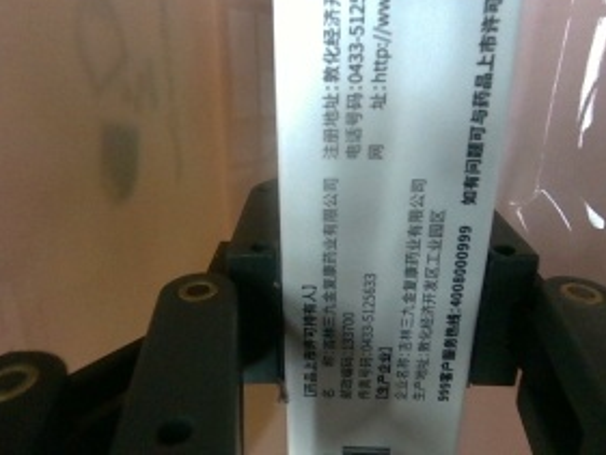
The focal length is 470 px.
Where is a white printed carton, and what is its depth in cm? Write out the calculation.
Location: (387, 154)
Endpoints: (279, 196), (494, 196)
Span in the image = 494 − 279 = 215 px
Real span ≈ 3.1 cm
Depth = focal length × real span / span in the image = 470 × 3.1 / 215 = 6.8 cm
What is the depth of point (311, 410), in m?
0.084
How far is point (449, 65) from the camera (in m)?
0.061
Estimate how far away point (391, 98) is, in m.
0.063
